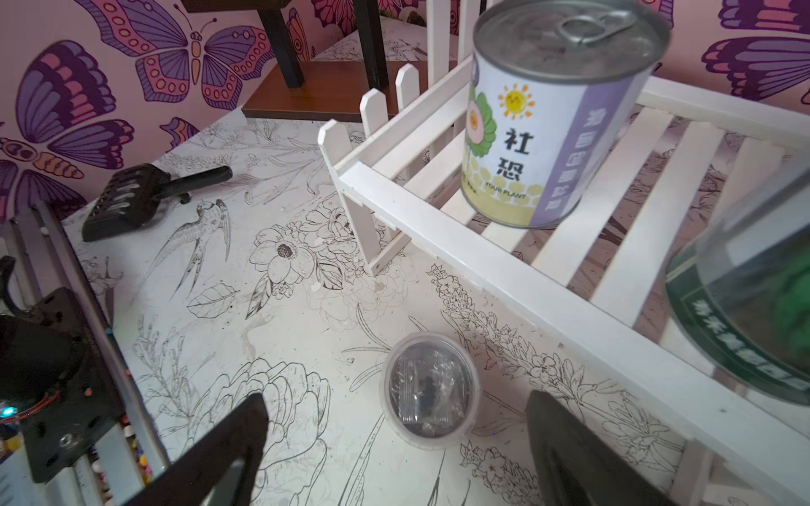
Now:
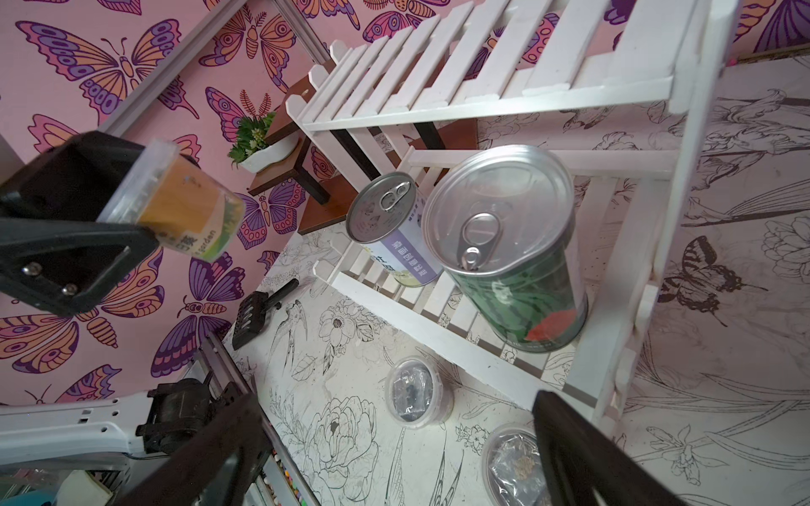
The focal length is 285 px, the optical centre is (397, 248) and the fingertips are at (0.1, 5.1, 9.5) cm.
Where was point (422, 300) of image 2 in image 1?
[528, 251]
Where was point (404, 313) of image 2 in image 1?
[504, 263]
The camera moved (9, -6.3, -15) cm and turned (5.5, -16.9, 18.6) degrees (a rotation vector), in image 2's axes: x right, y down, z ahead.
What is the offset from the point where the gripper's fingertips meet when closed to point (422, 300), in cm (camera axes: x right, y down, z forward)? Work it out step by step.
Match in image 1: (528, 251)
Lens distortion: small
With the camera's turn undone = (528, 251) rotated by (-5.5, 16.9, -18.6) degrees = (645, 215)
Disparity in x = 645 - 422 = 223 px
Pixels from centre = 645 - 397 = 248 px
Depth = (focal length * move right - pixels from centre * move ahead) / disparity = (285 * 9 - 248 * (-15)) / 223 = (2565 - (-3720)) / 223 = 6285 / 223 = 28.2 cm
Right of the camera ≈ 2.5 cm
Down from the camera ≈ 4.8 cm
Offset = (right, down, depth) - fingertips = (2.5, 4.8, 28.2) - (0.1, 5.1, 9.5) = (2.4, -0.3, 18.7) cm
Between the fingers? no
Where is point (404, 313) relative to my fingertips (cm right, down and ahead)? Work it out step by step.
Match in image 1: (504, 263)
Lens distortion: small
With the camera's turn undone = (504, 263) rotated by (-5.5, 16.9, -18.6) degrees = (619, 239)
Disparity in x = 619 - 404 = 215 px
Pixels from centre = 619 - 397 = 222 px
Depth = (focal length * move right - pixels from centre * move ahead) / disparity = (285 * 9 - 222 * (-15)) / 215 = (2565 - (-3330)) / 215 = 5895 / 215 = 27.4 cm
Right of the camera ≈ 0.7 cm
Down from the camera ≈ 5.9 cm
Offset = (right, down, depth) - fingertips = (0.7, 5.9, 27.4) - (0.1, 5.1, 9.5) = (0.6, 0.8, 17.9) cm
Between the fingers? no
